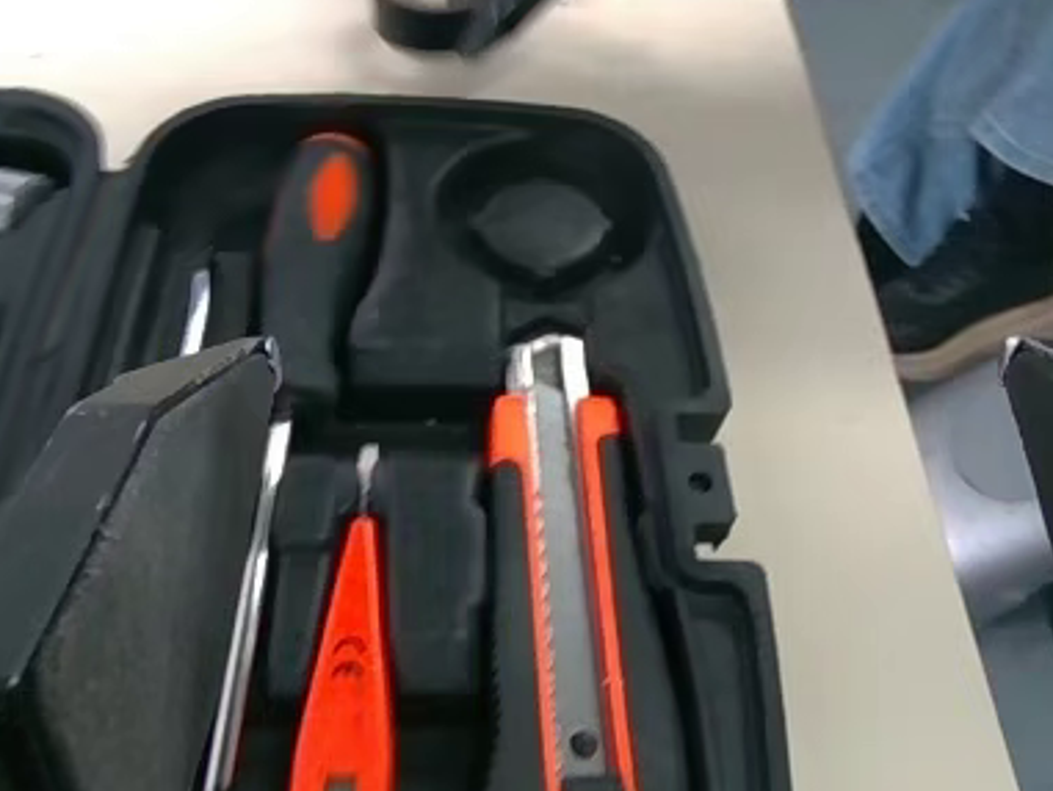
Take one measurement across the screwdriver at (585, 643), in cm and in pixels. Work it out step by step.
Real size ≈ 3.2 cm
Opposite edges: (493, 643), (661, 643)
Size in pixels = 661 - 493 = 168 px
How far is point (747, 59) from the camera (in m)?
0.374
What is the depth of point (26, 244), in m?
0.261
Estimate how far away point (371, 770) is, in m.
0.190
